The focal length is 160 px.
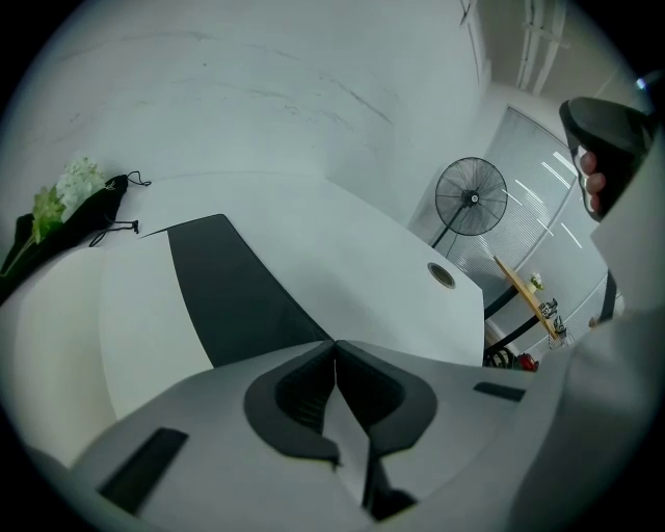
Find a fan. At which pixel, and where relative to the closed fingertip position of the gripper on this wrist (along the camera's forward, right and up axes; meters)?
(473, 198), offset (1.124, 1.449, 0.764)

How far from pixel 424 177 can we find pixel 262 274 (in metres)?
1.522

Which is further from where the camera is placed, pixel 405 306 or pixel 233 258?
pixel 405 306

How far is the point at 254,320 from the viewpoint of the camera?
0.358ft

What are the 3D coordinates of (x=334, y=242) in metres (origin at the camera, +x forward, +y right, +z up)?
(0.230, 0.001, 0.036)

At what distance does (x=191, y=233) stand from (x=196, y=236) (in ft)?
0.035

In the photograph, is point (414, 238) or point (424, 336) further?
point (414, 238)

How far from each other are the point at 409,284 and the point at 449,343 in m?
0.097

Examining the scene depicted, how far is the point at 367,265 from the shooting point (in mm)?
215

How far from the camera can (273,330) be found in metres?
0.120

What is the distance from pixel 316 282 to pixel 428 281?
0.642 ft

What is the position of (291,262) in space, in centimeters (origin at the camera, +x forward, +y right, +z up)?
(17.2, -4.7, 0.5)

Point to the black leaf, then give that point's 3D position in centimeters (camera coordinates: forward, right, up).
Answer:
[234, 296], at (11.6, -8.2, -2.5)

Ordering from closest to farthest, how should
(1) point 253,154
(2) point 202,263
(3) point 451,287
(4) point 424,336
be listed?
(2) point 202,263, (4) point 424,336, (3) point 451,287, (1) point 253,154

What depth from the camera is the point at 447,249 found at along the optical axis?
1795mm

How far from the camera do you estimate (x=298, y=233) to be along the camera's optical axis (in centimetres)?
21.7

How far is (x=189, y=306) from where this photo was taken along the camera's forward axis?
0.312 ft

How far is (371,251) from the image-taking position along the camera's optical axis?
246 millimetres

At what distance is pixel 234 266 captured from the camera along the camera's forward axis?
137 millimetres
